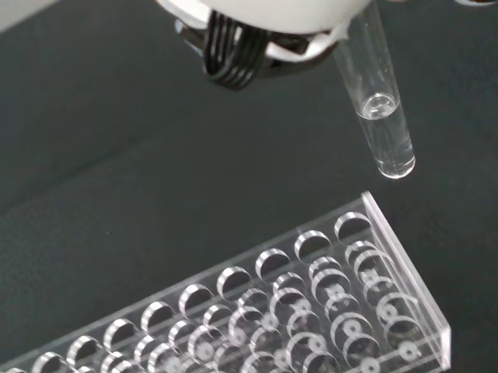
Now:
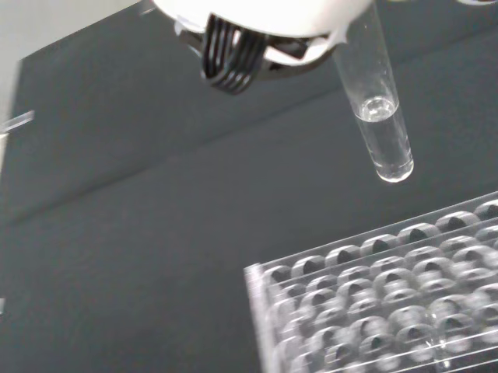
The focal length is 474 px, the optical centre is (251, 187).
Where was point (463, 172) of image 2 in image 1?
[249, 225]
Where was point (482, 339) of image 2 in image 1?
out of view
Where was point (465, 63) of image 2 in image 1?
[260, 108]
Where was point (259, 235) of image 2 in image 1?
[47, 314]
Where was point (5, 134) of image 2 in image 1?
out of view
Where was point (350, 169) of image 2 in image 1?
[146, 230]
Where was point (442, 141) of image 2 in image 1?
[233, 192]
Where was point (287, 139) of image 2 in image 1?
[89, 199]
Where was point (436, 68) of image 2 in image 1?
[234, 115]
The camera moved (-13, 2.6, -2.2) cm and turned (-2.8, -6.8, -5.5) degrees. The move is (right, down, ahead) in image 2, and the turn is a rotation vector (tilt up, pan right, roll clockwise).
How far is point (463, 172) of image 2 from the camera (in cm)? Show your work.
Match in image 1: (249, 225)
Lens distortion: small
Without the rotation = (249, 225) rotated by (2.8, 6.8, 5.5) degrees = (303, 204)
Disparity in x = 303 - 463 = -160 px
Pixels from centre = 303 - 251 = 52 px
Depth = (focal length × move right - pixels from centre × move ahead) / disparity = (474 × (-13) - 52 × (-2.2)) / (-160) = (-6162 - (-114.4)) / (-160) = -6047.6 / (-160) = 37.8 cm
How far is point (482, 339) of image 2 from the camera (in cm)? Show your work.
Match in image 1: out of view, so can't triangulate
Estimated depth ≈ 31.6 cm
